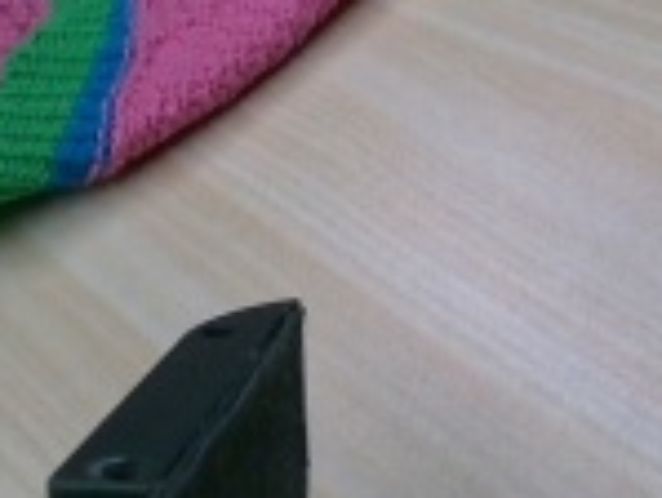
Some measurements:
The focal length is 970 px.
the spot at (393,300) or the spot at (242,140) farther away: The spot at (242,140)
the spot at (15,37) or the spot at (73,246) farther away: The spot at (15,37)
the spot at (197,15) range from camera: 20.3 cm
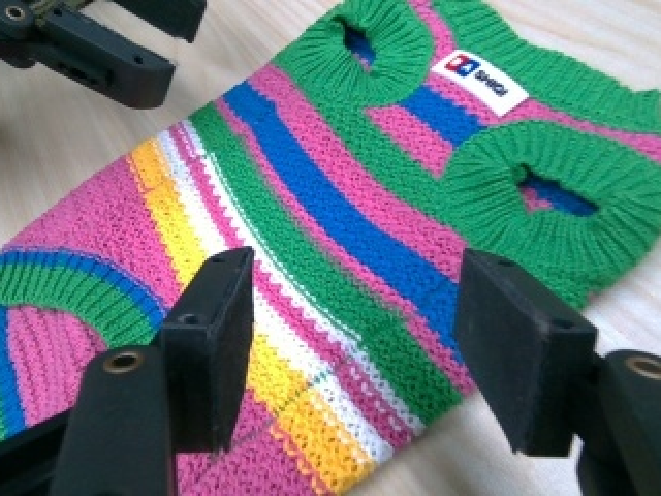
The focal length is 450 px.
the spot at (490,463) or the spot at (54,100) farther away: The spot at (54,100)
the spot at (7,220) or the spot at (58,32) farther away: The spot at (7,220)
the spot at (40,75) range from camera: 26.1 cm
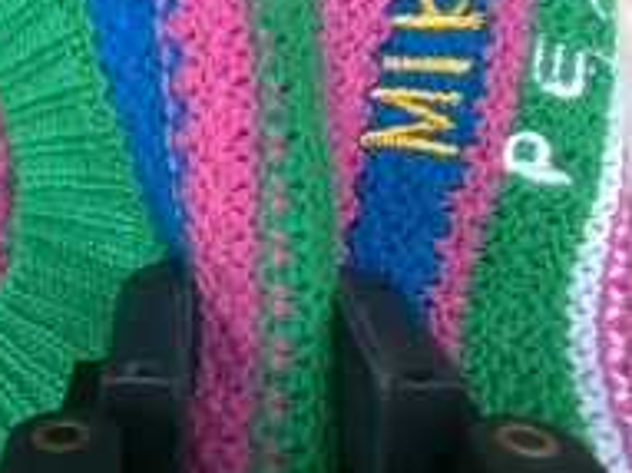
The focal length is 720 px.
the spot at (345,461) range from camera: 8.2 cm
